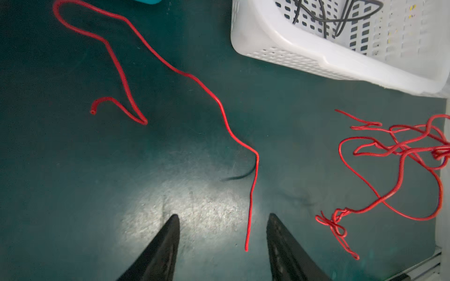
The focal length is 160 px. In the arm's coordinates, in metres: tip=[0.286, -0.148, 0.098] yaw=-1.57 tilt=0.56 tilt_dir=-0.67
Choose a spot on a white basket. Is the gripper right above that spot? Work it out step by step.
White basket: pixel (391, 50)
Where the gripper would land: (190, 179)
Offset right in the image ≈ 0.253 m
Offset up in the image ≈ 0.152 m
Image right, in the arm's axes = (cos(yaw), sin(yaw)) = (cos(-1.57), sin(-1.57)) = (0.001, -1.000)
Image up, in the arm's axes = (-sin(yaw), cos(yaw)) = (1.000, 0.001)
Move = offset right × image right + offset up × image up = 0.253 × (0.001, -1.000) + 0.152 × (1.000, 0.001) = (0.152, -0.253) m
Goal = tip + move = (0.286, -0.148) + (0.152, -0.253) = (0.438, -0.401) m
Length of the move = √(0.152² + (-0.253)²) = 0.295 m
Lined up (within 0.02 m)? 0.295 ≥ 0.02, so no
